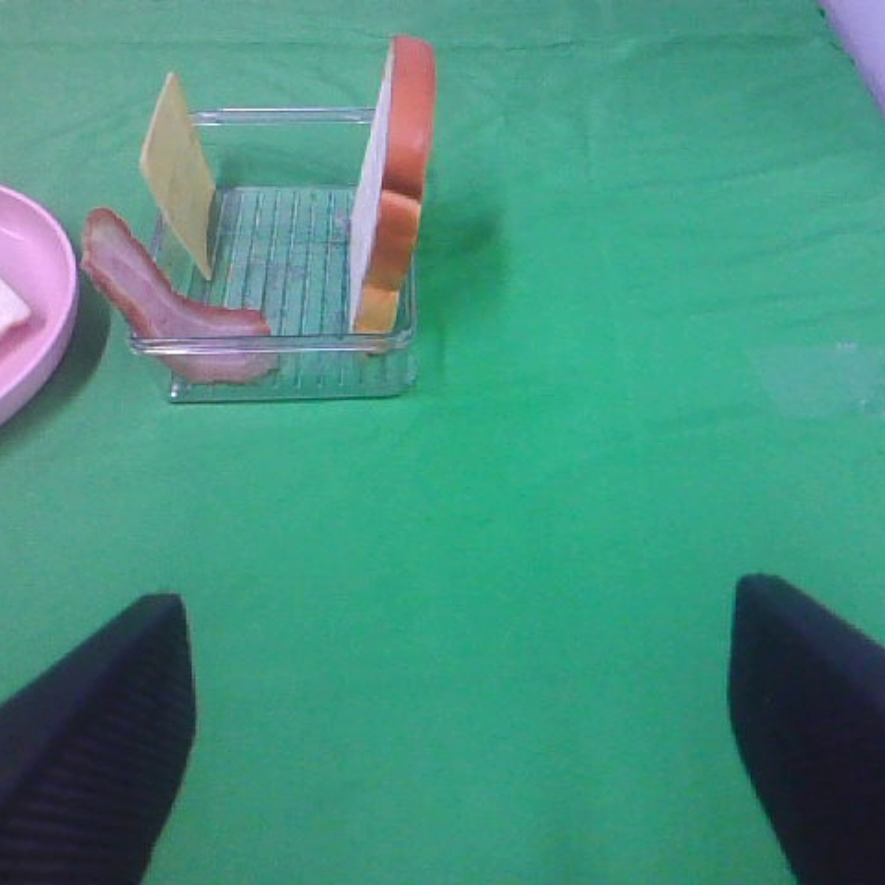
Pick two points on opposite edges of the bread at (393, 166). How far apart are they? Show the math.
Real span ≈ 14.0 cm
Edges: (368, 330), (414, 37)
Span in pixels = √((414 - 368)² + (330 - 37)²) = 297 px
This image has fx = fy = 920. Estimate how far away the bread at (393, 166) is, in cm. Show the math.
Distance = focal length · real span / span in pixels = 920 · 14.0 / 297 = 43.4 cm
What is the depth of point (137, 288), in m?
0.431
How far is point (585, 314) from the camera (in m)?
0.505
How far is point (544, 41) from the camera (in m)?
0.686
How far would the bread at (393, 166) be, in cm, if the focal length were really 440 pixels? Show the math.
Distance = focal length · real span / span in pixels = 440 · 14.0 / 297 = 20.7 cm
